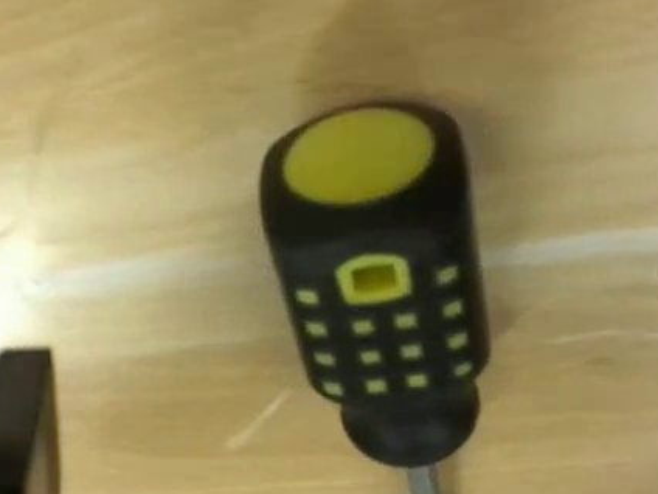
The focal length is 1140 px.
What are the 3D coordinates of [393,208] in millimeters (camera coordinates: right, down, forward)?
(12, -7, 220)

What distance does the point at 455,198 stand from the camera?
22.4cm

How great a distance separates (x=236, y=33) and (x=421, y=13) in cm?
3.7

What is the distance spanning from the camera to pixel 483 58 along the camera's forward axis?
0.791 feet

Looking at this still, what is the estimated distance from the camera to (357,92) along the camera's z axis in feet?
0.803

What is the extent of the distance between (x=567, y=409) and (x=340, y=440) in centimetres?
5.6

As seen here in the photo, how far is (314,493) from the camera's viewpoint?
0.296 metres

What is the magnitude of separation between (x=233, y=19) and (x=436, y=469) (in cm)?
12.6

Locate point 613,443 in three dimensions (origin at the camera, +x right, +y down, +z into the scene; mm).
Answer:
(70, 49, 287)

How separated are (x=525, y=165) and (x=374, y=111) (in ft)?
0.120

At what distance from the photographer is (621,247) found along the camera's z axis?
261 mm

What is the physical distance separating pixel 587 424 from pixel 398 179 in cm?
9.7

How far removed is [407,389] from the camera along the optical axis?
0.244m

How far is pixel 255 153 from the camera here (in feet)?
0.823

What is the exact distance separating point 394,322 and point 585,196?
0.179ft

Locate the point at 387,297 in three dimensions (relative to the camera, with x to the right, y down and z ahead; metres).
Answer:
(0.011, 0.010, 0.228)

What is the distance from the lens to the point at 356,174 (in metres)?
0.227

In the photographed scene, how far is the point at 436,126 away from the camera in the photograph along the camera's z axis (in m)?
0.233
